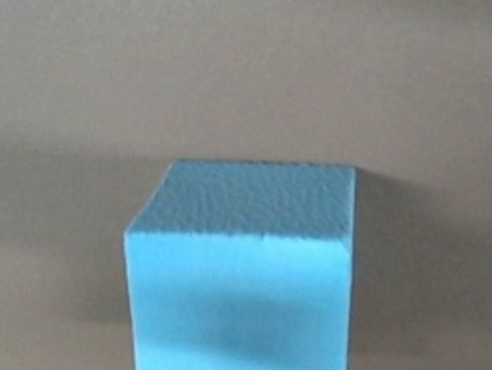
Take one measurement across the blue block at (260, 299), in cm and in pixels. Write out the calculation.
Actual size ≈ 5.4 cm
Edges: (130, 294), (349, 303)
Size in the image = sqrt((349 - 130)^2 + (303 - 294)^2) = 219 px
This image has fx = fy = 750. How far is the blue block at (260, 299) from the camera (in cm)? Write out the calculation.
Distance = focal length * actual size / size in the image = 750 * 5.4 / 219 = 18.5 cm
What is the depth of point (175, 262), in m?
0.184
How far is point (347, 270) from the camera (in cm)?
18.1
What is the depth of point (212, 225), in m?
0.185
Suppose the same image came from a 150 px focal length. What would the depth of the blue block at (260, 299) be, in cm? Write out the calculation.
Distance = focal length * actual size / size in the image = 150 * 5.4 / 219 = 3.7 cm
